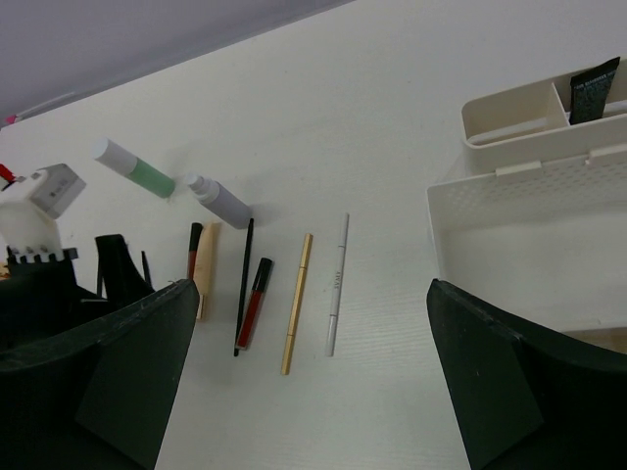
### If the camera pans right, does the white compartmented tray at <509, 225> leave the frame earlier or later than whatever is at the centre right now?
later

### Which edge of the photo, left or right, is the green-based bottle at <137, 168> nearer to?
left

